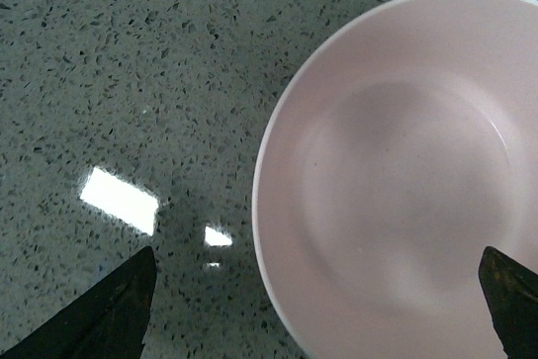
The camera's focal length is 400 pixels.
Does the extended centerline of the gripper come within 1 inch of the bowl seen at (428, 139)?
A: Yes B: No
B
Along the approach vector, what's the offset from the TCP to the bowl seen at (428, 139)?
A: 4.1 inches B: 2.4 inches C: 7.1 inches D: 1.4 inches
B
